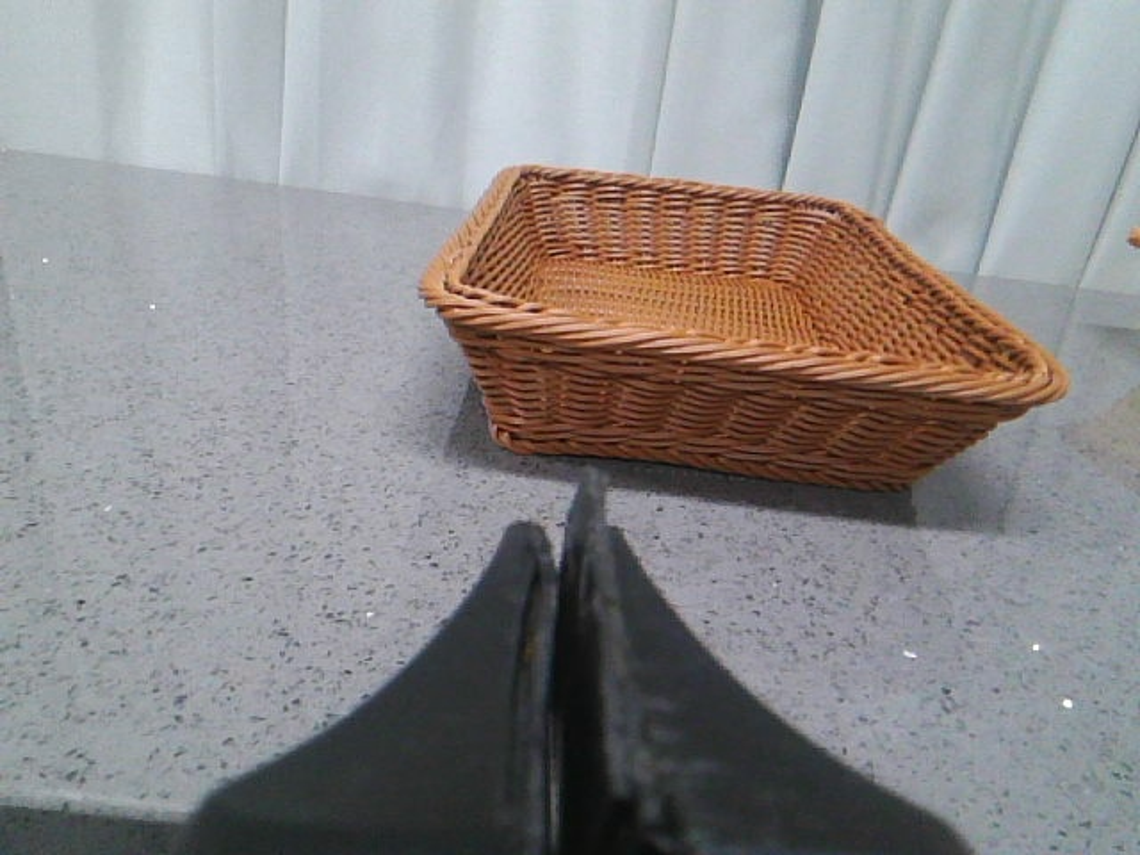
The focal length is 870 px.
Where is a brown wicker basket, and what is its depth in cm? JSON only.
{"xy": [738, 369], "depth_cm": 29.8}
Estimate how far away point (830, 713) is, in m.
0.233
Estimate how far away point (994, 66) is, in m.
0.718
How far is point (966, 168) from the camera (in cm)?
75.4
